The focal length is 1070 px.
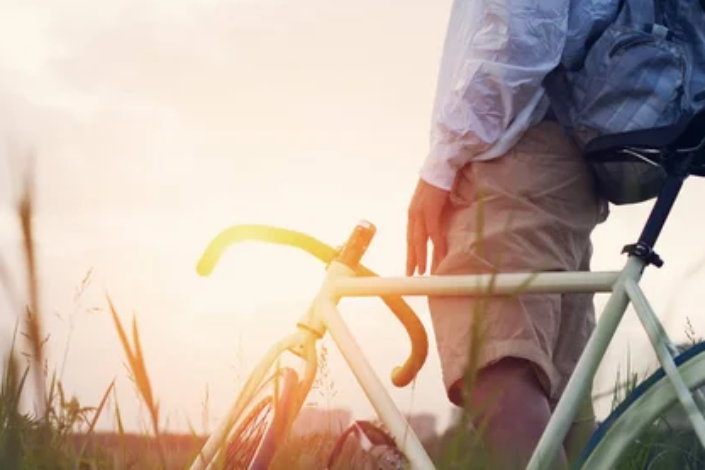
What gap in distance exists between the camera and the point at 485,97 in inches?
101

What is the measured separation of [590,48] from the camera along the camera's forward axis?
264 centimetres

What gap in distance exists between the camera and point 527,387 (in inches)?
101

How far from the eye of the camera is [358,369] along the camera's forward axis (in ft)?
8.76

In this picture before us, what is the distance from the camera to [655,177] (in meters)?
2.61

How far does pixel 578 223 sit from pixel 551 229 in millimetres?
111

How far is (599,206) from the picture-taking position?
283 centimetres

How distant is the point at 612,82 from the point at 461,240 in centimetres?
52

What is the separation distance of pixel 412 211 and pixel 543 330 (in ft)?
1.47

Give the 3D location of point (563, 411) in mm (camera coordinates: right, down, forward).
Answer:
(462, 386, 2323)

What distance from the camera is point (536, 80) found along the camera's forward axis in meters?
2.54

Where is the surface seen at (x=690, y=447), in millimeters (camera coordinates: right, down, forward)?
(1255, 786, 3920)

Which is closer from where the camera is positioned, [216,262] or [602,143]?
[602,143]

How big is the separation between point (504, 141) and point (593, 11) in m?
0.40

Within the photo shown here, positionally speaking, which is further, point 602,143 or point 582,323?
point 582,323

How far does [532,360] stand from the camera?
252 centimetres

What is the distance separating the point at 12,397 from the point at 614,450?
1417 mm

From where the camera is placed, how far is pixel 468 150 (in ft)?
8.57

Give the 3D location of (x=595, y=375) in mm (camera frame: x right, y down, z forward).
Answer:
(487, 282, 2125)

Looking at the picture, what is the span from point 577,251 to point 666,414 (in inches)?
24.2

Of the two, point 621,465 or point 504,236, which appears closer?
point 621,465
